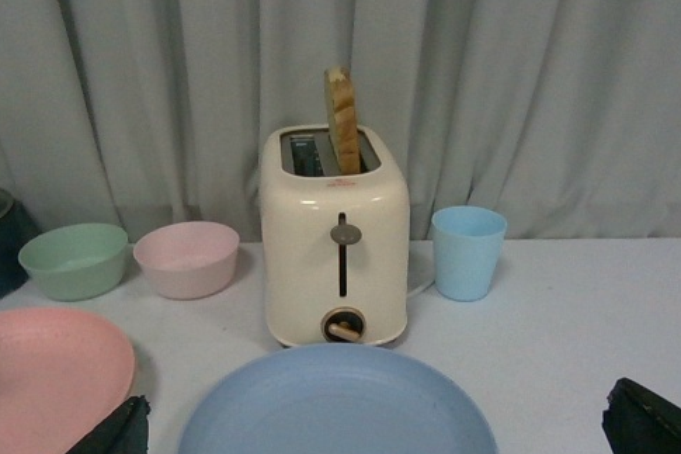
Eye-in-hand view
the cream toaster, width
=> 12.5 centimetres
